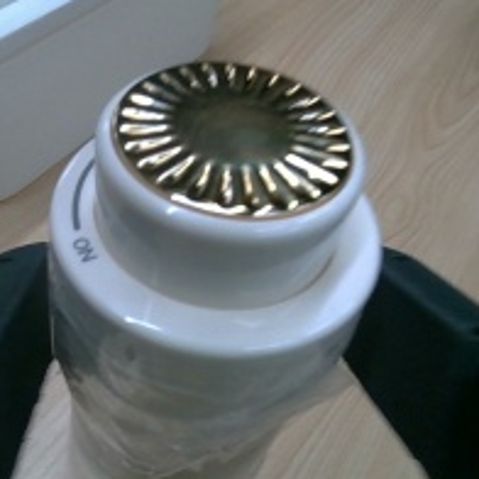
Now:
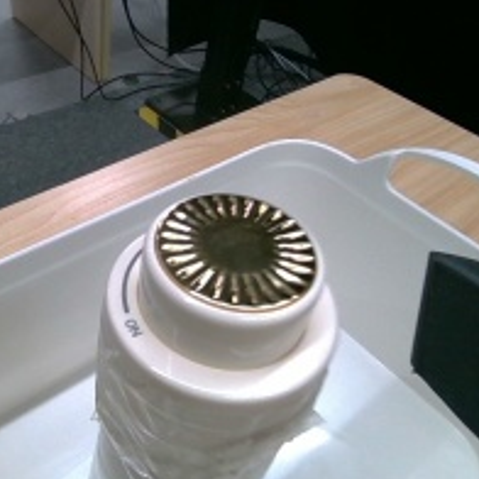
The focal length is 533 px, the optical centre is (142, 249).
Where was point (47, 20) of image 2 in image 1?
out of view
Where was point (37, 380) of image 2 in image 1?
out of view
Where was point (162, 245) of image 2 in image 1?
moved
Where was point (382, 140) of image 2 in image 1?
out of view
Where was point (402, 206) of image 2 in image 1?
out of view
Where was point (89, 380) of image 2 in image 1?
out of view
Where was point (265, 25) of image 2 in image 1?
out of view
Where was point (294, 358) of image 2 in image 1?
on the gripper
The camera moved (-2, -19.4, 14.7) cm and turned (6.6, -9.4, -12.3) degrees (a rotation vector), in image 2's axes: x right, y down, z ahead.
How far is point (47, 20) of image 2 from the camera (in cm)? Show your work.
In image 1: out of view, so can't triangulate
Estimated depth ≈ 178.4 cm
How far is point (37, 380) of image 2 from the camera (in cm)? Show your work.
In image 1: out of view, so can't triangulate
Estimated depth ≈ 25.2 cm
